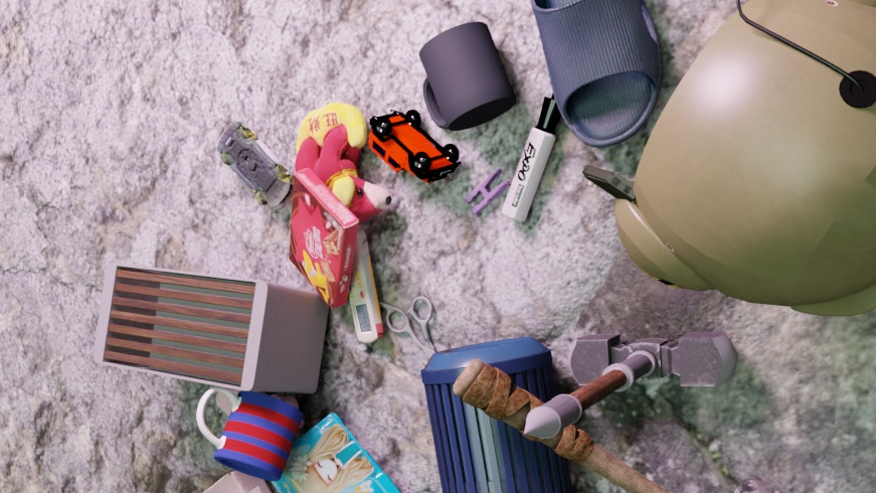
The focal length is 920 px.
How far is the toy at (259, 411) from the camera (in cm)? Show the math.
Opposite edges: (231, 412), (303, 421)
Real span parallel to the image plane ≈ 8.5 cm
Apparent span = √((303 - 231)² + (421 - 412)²) = 73 px
Depth = focal length · real span / apparent span = 920 · 8.5 / 73 = 107.1 cm
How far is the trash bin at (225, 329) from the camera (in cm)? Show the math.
Opposite edges: (102, 314), (322, 345)
Real span parallel to the image plane ≈ 25.0 cm
Apparent span = √((322 - 102)² + (345 - 314)²) = 222 px
Depth = focal length · real span / apparent span = 920 · 25.0 / 222 = 103.6 cm
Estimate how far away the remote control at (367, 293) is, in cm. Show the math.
Opposite edges: (358, 230), (378, 338)
Real span parallel to the image plane ≈ 11.9 cm
Apparent span = √((378 - 358)² + (338 - 230)²) = 110 px
Depth = focal length · real span / apparent span = 920 · 11.9 / 110 = 99.5 cm
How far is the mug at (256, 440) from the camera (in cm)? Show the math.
Opposite edges: (196, 413), (292, 445)
Real span parallel to the image plane ≈ 10.9 cm
Apparent span = √((292 - 196)² + (445 - 413)²) = 101 px
Depth = focal length · real span / apparent span = 920 · 10.9 / 101 = 99.3 cm
